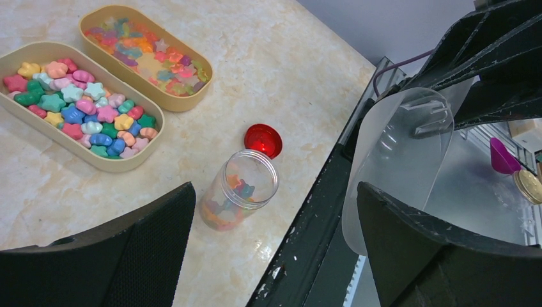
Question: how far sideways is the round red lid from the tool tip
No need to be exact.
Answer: 2 cm left

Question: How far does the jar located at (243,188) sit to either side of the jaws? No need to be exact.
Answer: 3 cm left

